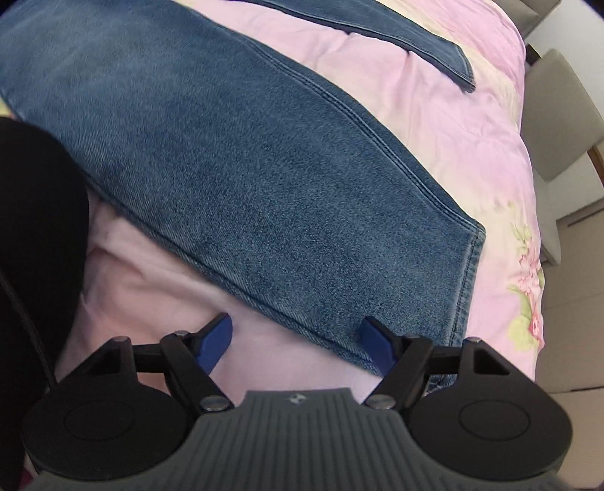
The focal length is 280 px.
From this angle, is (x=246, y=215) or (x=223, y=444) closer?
(x=223, y=444)

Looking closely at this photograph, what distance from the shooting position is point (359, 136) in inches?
8.88

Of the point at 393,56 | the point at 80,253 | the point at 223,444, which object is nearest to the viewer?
the point at 223,444

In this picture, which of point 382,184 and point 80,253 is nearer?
point 80,253

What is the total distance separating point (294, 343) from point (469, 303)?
153mm

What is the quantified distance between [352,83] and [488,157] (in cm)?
20.8

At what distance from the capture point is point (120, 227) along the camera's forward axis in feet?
0.49

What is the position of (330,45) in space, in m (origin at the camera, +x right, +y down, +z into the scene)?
(0.037, -0.263, 0.281)

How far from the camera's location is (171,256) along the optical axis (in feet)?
0.50

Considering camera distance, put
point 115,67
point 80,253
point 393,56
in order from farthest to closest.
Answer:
point 393,56 → point 115,67 → point 80,253

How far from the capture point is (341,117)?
22.4 centimetres

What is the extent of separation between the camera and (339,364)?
0.549 feet

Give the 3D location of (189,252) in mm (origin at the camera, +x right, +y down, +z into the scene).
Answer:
(-65, -2, 155)

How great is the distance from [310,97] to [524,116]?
39.02 inches

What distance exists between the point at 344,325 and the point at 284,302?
4.1 cm

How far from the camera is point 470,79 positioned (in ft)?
1.11

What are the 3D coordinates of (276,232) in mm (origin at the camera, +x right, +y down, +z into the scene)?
(-15, -14, 175)

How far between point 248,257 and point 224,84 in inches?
6.06

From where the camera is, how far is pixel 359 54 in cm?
28.9

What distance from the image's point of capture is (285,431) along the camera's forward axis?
0.155ft

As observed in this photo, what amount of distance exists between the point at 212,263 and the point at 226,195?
0.04 m

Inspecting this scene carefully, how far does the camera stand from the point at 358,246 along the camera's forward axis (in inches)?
7.54

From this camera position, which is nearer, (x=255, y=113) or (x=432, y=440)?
(x=432, y=440)
